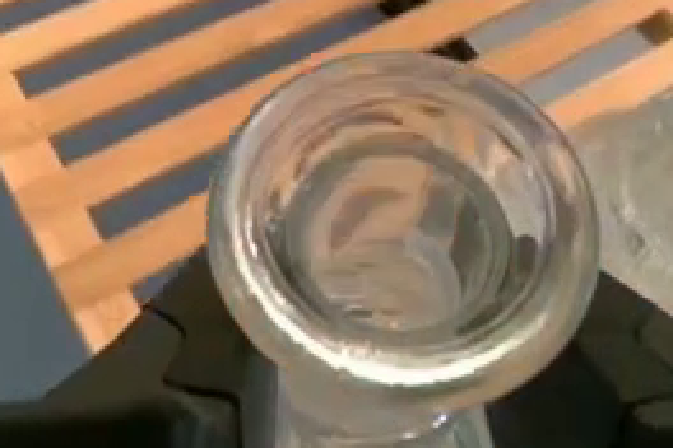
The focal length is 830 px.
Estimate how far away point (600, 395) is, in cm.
7.0
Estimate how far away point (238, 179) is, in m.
0.084
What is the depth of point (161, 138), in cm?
25.3
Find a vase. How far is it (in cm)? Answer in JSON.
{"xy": [401, 225], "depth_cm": 9.2}
